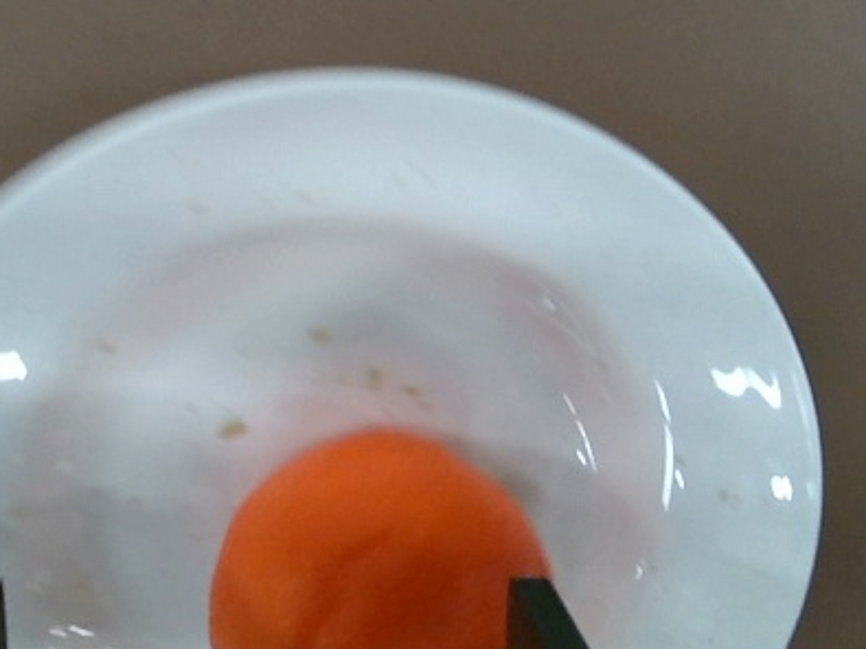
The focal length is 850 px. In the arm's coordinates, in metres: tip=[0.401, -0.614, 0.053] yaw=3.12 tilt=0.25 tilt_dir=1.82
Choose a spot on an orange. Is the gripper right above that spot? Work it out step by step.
Orange: pixel (371, 560)
Where the gripper would land: (257, 563)
Error right in the picture ≈ 0.023 m
Error up in the picture ≈ 0.003 m
Picture right, in the arm's axes = (cos(yaw), sin(yaw)) = (cos(3.12), sin(3.12)) = (-1.000, 0.022)
Picture up, in the arm's axes = (-sin(yaw), cos(yaw)) = (-0.022, -1.000)
Move = error right × picture right + error up × picture up = 0.023 × (-1.000, 0.022) + 0.003 × (-0.022, -1.000) = (-0.023, -0.002) m
Goal = tip + move = (0.401, -0.614) + (-0.023, -0.002) = (0.378, -0.616) m
Length of the move = √((-0.023)² + (-0.002)²) = 0.023 m
Lined up (within 0.02 m)? 0.023 ≥ 0.02, so no
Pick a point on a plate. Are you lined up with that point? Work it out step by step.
Plate: pixel (264, 266)
Where the gripper would land: (257, 563)
Error right in the picture ≈ 0.004 m
Error up in the picture ≈ 0.052 m
Picture right, in the arm's axes = (cos(yaw), sin(yaw)) = (cos(3.12), sin(3.12)) = (-1.000, 0.022)
Picture up, in the arm's axes = (-sin(yaw), cos(yaw)) = (-0.022, -1.000)
Move = error right × picture right + error up × picture up = 0.004 × (-1.000, 0.022) + 0.052 × (-0.022, -1.000) = (-0.005, -0.052) m
Goal = tip + move = (0.401, -0.614) + (-0.005, -0.052) = (0.396, -0.666) m
Length of the move = √((-0.005)² + (-0.052)²) = 0.052 m
Lined up (within 0.02 m)? 0.052 ≥ 0.02, so no
